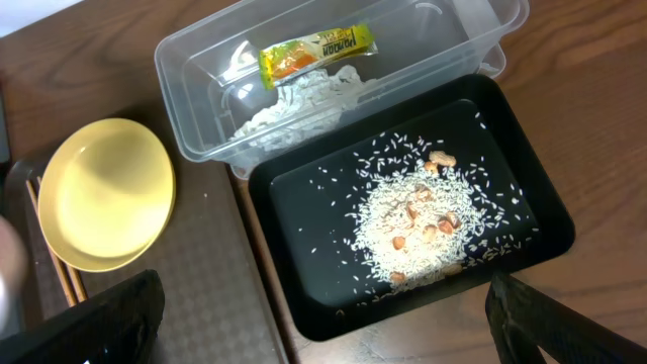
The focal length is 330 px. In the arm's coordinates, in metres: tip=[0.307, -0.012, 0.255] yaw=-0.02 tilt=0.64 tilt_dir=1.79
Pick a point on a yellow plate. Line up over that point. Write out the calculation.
Yellow plate: pixel (106, 195)
Where the gripper would land: (364, 260)
Error right in the picture ≈ -0.321 m
Error up in the picture ≈ 0.075 m
Picture right, in the arm's axes = (cos(yaw), sin(yaw)) = (cos(-0.02), sin(-0.02)) = (1.000, -0.020)
Picture up, in the arm's axes = (-sin(yaw), cos(yaw)) = (0.020, 1.000)
Move = error right · picture right + error up · picture up = -0.321 · (1.000, -0.020) + 0.075 · (0.020, 1.000) = (-0.320, 0.081) m
Goal = tip + move = (0.307, -0.012) + (-0.320, 0.081) = (-0.013, 0.069) m
Length of the move = √((-0.320)² + 0.081²) = 0.330 m
Lined up before moving (within 0.02 m)? 0.330 ≥ 0.02, so no
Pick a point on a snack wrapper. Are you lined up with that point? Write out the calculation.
Snack wrapper: pixel (293, 57)
Where the gripper would land: (364, 260)
Error right in the picture ≈ -0.072 m
Error up in the picture ≈ 0.223 m
Picture right, in the arm's axes = (cos(yaw), sin(yaw)) = (cos(-0.02), sin(-0.02)) = (1.000, -0.020)
Picture up, in the arm's axes = (-sin(yaw), cos(yaw)) = (0.020, 1.000)
Move = error right · picture right + error up · picture up = -0.072 · (1.000, -0.020) + 0.223 · (0.020, 1.000) = (-0.068, 0.224) m
Goal = tip + move = (0.307, -0.012) + (-0.068, 0.224) = (0.239, 0.212) m
Length of the move = √((-0.068)² + 0.224²) = 0.234 m
Lined up (within 0.02 m)? 0.234 ≥ 0.02, so no
